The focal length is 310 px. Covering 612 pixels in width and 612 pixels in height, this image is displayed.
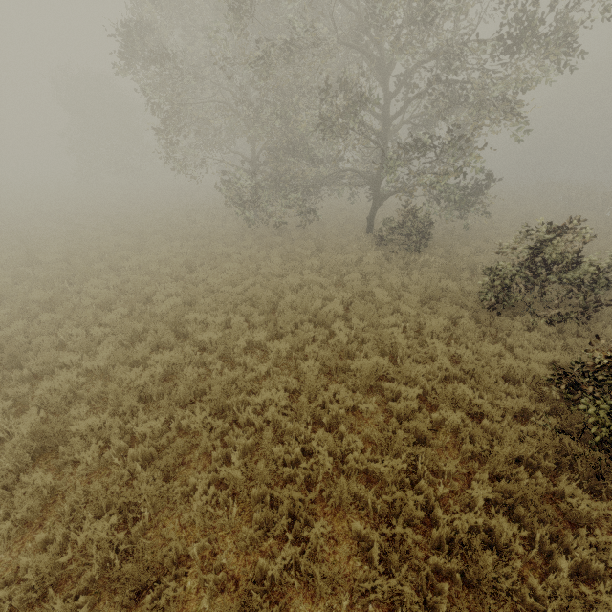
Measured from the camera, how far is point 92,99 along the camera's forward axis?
114ft

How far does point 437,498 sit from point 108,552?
4.71 meters

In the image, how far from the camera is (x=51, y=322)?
360 inches

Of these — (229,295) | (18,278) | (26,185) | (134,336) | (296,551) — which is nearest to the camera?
(296,551)

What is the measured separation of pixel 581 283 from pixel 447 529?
30.2 feet

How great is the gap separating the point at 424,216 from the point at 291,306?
8.26 metres

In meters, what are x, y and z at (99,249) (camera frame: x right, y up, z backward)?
(-10.05, 2.77, -14.92)

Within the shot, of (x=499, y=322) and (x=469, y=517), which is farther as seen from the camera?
(x=499, y=322)

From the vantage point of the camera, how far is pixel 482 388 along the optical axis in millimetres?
6516

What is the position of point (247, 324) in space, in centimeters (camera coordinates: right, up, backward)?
(-172, -54, -893)

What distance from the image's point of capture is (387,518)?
15.1 ft

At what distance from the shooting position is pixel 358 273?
479 inches

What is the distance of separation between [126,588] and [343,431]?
368cm

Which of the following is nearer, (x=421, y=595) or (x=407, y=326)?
(x=421, y=595)

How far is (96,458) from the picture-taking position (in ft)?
16.8

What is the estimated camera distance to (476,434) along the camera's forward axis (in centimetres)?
558

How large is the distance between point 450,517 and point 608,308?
9.63 m

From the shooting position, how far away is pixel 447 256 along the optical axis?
1430 centimetres

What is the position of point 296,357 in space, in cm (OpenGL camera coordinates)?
(-24, -134, -799)

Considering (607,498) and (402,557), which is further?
(607,498)

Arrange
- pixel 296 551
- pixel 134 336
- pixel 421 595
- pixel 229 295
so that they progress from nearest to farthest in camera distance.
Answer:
pixel 421 595, pixel 296 551, pixel 134 336, pixel 229 295

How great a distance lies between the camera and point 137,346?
7.99 metres
